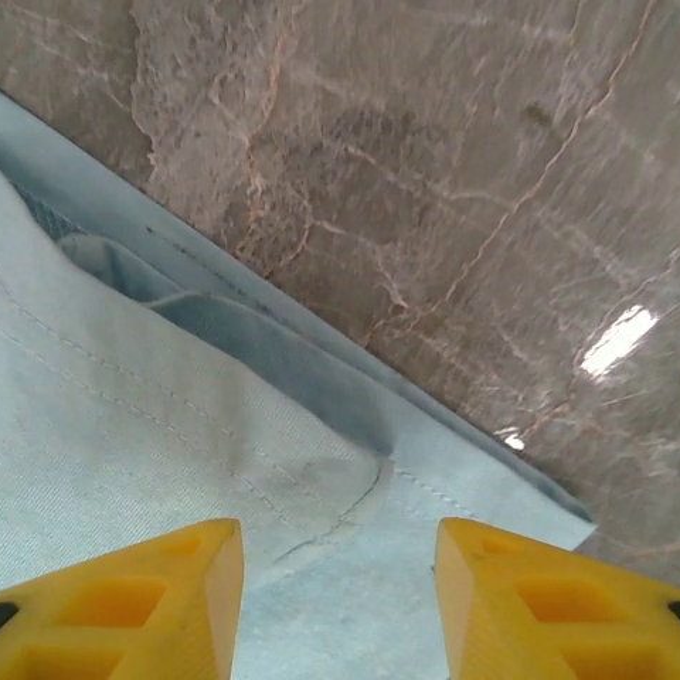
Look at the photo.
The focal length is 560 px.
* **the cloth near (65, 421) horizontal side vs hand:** left
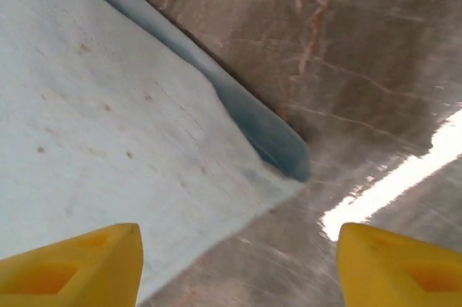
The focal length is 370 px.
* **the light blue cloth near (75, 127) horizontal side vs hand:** left
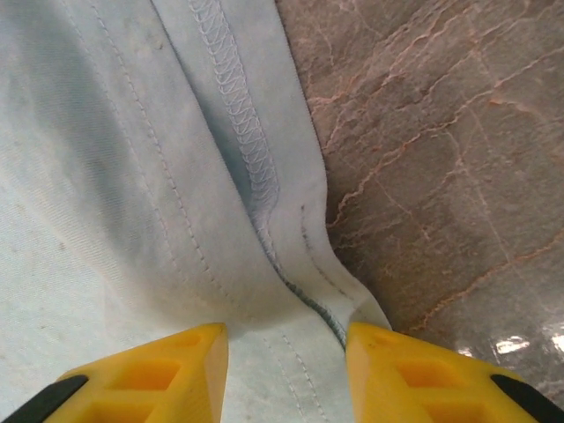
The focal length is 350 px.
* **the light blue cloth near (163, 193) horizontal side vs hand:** left
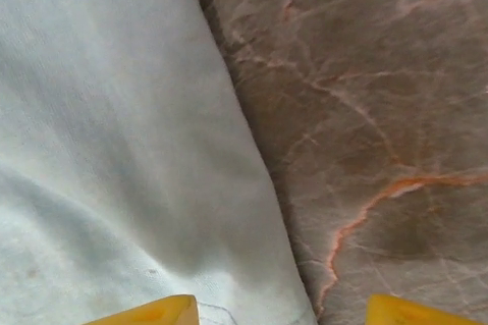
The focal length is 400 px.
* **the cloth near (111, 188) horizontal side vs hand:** left
